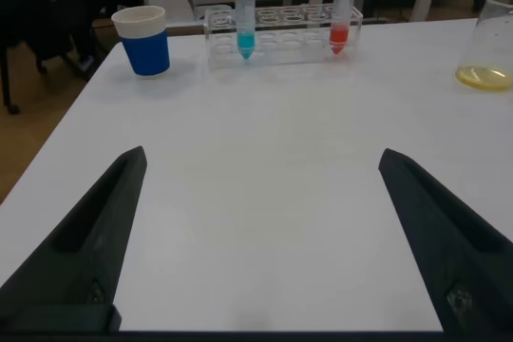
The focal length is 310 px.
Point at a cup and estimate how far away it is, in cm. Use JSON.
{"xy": [140, 22], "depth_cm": 41.9}
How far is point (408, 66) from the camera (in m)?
0.48
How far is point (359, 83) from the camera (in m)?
0.45
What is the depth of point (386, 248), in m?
0.25
